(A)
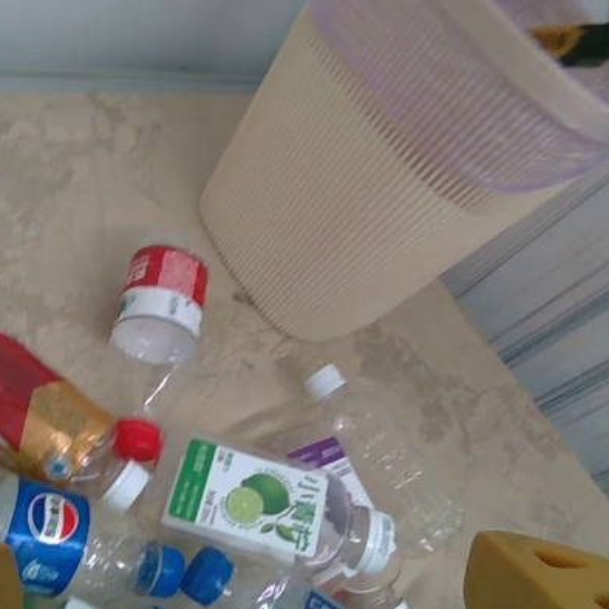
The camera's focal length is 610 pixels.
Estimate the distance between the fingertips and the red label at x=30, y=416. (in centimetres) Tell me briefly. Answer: roughly 26.7 centimetres
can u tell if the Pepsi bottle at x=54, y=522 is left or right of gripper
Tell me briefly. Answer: Left.
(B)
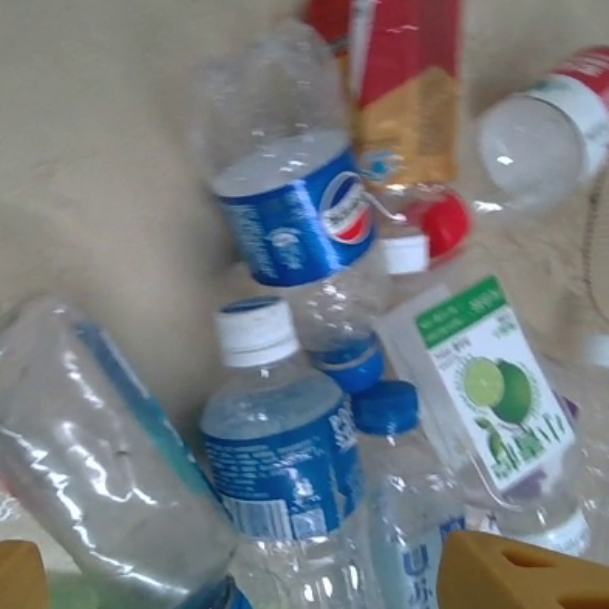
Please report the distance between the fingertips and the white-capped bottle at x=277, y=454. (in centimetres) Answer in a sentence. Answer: The gap is 13.2 centimetres.
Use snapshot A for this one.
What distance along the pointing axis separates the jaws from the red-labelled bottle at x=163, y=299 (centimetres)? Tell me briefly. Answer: Something like 32.1 centimetres.
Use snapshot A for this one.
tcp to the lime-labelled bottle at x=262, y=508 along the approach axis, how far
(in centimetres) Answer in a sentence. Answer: I'd say 22.0 centimetres.
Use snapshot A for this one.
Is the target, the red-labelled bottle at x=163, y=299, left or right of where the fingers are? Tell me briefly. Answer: From what I can see, left.
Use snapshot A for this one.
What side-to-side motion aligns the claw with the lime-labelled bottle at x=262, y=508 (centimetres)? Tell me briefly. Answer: 1.6 centimetres right or so.
